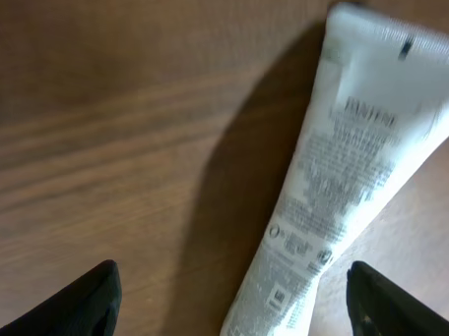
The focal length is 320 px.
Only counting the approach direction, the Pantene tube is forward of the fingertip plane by 0.07 m.
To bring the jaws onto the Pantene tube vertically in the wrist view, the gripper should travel 0.05 m up.
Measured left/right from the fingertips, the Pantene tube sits 0.08 m to the right.
